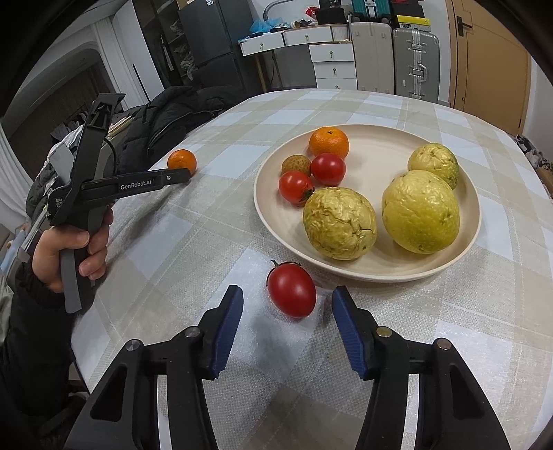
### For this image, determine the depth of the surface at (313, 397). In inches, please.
Approximately 3.7 inches

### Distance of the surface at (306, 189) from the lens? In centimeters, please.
Approximately 16.8 centimeters

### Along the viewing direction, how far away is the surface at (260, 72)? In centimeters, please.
Approximately 211.2 centimeters

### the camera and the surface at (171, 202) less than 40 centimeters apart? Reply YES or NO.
YES

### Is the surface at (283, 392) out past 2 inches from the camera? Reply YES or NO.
YES

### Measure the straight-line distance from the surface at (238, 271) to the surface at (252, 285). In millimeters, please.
Approximately 17 millimeters

